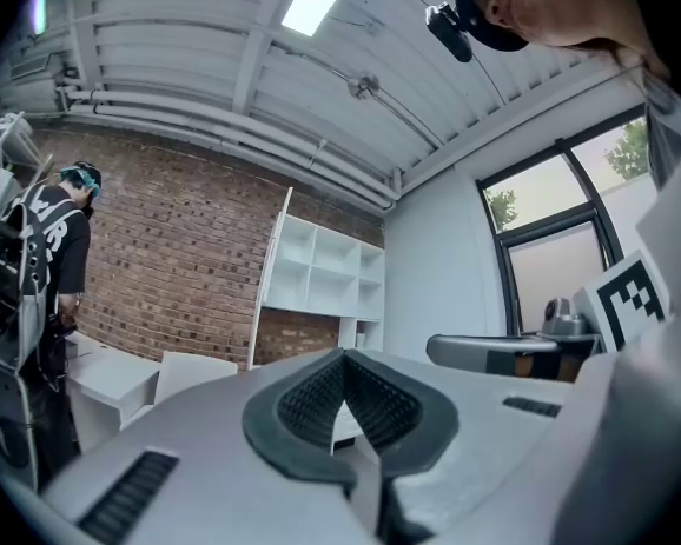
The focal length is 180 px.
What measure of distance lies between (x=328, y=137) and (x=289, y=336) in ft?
6.322

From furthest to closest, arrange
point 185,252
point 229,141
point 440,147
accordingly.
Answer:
point 440,147 → point 229,141 → point 185,252

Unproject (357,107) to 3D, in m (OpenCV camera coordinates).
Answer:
(0.145, -1.462, 1.214)

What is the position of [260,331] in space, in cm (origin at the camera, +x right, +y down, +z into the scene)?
(-60.1, 44.9, 125.6)

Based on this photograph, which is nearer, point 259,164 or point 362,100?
point 362,100

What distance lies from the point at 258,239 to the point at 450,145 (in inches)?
80.54

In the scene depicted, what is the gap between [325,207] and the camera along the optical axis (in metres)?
1.818

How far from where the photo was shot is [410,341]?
154.4 centimetres

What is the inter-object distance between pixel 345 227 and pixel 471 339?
1885 mm

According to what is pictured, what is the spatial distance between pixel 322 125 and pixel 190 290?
1829 mm

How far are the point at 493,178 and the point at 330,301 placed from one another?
2.022 metres

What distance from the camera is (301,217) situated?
1.636m

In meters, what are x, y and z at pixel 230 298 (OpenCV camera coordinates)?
(-0.810, 0.196, 1.189)

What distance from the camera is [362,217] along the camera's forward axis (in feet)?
6.831

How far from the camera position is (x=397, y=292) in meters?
1.825

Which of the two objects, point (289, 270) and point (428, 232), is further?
point (428, 232)

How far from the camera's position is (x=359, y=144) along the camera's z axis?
62.89 inches

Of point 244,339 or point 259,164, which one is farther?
point 259,164

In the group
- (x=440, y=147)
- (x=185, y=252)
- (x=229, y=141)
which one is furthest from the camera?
(x=440, y=147)

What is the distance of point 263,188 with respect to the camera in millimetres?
1480

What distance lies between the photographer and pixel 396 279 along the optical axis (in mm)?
1881

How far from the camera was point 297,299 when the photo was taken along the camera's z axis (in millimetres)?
1307

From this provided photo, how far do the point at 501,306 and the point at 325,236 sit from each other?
4.853ft
